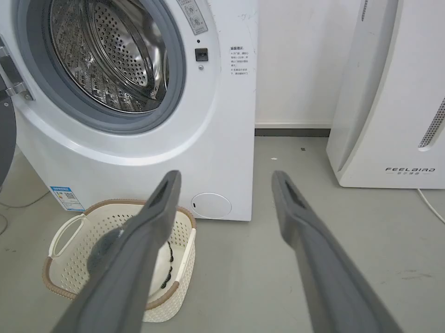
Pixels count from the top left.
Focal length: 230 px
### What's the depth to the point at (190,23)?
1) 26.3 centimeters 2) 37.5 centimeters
2)

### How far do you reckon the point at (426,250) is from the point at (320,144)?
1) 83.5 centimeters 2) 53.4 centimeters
2)

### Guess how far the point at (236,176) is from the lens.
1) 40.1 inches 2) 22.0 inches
2)

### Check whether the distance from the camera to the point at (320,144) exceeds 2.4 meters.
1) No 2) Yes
1)

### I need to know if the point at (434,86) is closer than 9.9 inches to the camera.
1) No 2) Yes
1)

